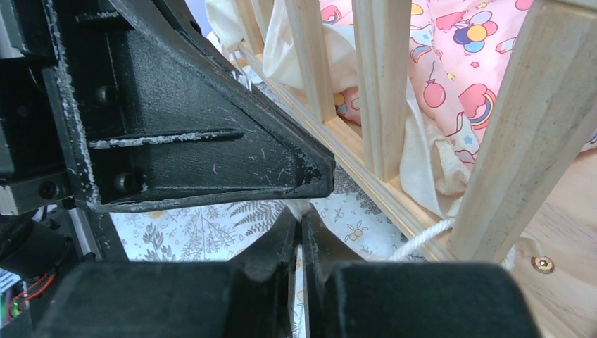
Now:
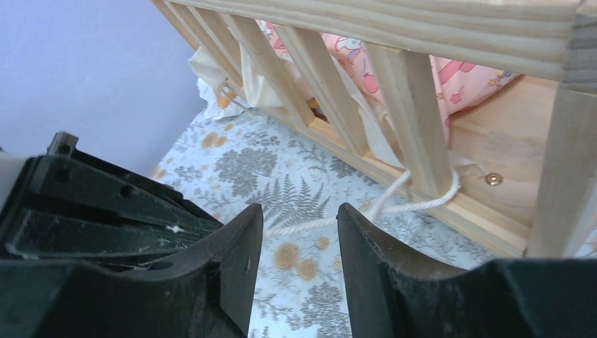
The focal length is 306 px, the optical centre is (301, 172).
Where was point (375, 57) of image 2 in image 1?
[543, 34]
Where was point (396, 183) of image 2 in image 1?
[427, 232]
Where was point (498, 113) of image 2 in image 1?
[561, 183]
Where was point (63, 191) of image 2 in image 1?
moved
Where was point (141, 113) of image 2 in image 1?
hidden
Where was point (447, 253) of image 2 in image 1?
hidden
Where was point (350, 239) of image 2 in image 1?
on the gripper
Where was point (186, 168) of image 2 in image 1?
hidden
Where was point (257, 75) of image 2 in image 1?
[283, 42]
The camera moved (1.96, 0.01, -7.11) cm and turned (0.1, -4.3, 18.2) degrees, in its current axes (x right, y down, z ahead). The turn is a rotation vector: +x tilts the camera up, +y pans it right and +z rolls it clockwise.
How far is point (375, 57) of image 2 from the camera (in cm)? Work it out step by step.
Match in image 1: (543, 34)
Lens distortion: small
Corrected for the turn = (543, 34) rotated by (-0.1, 4.3, -18.2) degrees = (522, -50)
Parallax in x = 522 - 375 = 147 px
Pixels from centre = 522 - 301 = 221 px
Depth = (focal length · move right - pixels from centre · move ahead) / parallax = (306 · 1.96 - 221 · (-7.11)) / 147 = (599.76 - (-1571.31)) / 147 = 2171.07 / 147 = 14.8 cm
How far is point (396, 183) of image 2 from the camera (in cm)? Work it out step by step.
Match in image 1: (427, 232)
Lens distortion: small
Corrected for the turn = (427, 232) rotated by (-0.1, 4.3, -18.2) degrees = (468, 187)
Parallax in x = 468 - 396 = 72 px
Pixels from centre = 468 - 301 = 167 px
Depth = (focal length · move right - pixels from centre · move ahead) / parallax = (306 · 1.96 - 167 · (-7.11)) / 72 = (599.76 - (-1187.37)) / 72 = 1787.13 / 72 = 24.8 cm
